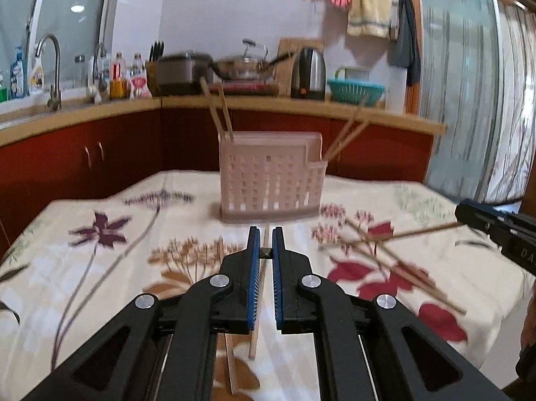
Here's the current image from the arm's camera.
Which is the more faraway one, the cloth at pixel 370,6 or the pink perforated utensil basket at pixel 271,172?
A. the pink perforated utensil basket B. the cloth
B. the cloth

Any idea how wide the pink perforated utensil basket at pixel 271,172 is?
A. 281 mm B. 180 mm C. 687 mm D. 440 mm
B. 180 mm

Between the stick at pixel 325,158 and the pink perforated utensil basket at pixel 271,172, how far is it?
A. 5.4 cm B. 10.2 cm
B. 10.2 cm

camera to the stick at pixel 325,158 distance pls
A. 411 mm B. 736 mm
A. 411 mm

